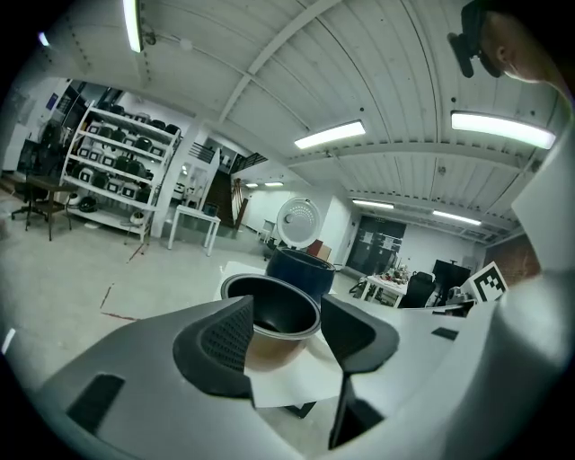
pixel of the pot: (272, 311)
